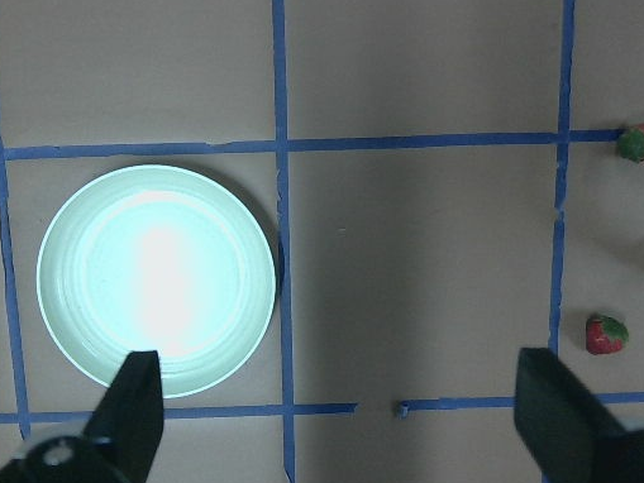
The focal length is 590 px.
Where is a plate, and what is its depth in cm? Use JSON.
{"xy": [156, 262], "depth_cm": 50.2}
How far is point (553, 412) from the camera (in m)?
0.123
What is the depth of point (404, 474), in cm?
54.4
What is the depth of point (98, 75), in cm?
48.4
